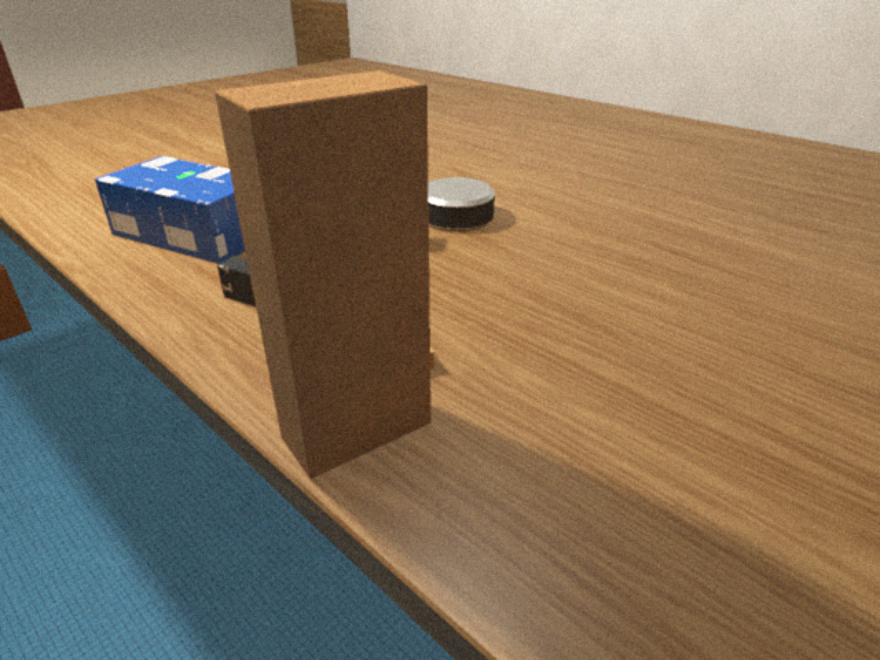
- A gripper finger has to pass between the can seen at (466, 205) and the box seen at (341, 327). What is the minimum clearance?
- 0.28 meters
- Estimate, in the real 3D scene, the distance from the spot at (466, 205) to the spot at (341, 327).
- 0.36 meters
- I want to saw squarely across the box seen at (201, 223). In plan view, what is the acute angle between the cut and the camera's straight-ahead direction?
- 27 deg
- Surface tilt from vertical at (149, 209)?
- 0 deg
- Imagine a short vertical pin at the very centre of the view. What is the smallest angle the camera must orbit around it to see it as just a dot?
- 57 deg
